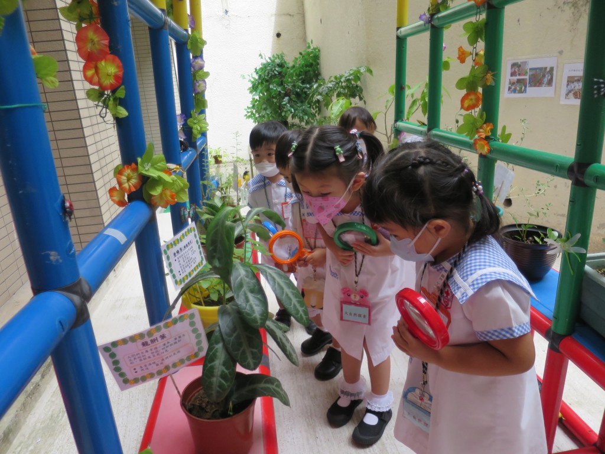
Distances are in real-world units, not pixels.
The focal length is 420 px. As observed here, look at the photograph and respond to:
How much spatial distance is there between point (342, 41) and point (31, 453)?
4.94 m

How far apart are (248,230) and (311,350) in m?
0.68

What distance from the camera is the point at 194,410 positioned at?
1202mm

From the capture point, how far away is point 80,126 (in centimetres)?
239

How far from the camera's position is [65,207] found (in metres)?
0.68

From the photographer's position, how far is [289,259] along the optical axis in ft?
4.95

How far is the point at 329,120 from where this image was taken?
4219 mm

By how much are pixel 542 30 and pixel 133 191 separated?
2.91m

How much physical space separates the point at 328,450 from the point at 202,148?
1.85 m

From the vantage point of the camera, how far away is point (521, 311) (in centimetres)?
87

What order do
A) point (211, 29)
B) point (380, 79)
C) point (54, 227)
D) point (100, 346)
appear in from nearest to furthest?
point (54, 227) < point (100, 346) < point (380, 79) < point (211, 29)

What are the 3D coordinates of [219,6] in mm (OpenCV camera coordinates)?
(-1279, -3390, 6445)

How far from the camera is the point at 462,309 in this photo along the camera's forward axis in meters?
0.96

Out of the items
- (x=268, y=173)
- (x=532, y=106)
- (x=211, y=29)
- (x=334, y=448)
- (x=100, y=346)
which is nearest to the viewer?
(x=100, y=346)

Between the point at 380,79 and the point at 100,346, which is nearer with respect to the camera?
the point at 100,346

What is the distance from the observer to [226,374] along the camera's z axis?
41.3 inches

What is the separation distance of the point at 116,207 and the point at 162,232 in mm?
952

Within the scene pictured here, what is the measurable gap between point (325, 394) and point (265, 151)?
1.22 meters

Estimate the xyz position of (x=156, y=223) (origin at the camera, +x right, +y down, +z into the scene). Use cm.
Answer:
(-47, -1, 133)

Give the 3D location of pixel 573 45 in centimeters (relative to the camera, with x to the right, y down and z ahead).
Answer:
(170, -114, 262)

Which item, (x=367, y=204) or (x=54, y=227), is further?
(x=367, y=204)

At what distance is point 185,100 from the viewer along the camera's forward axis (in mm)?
2283

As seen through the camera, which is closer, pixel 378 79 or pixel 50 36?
pixel 50 36
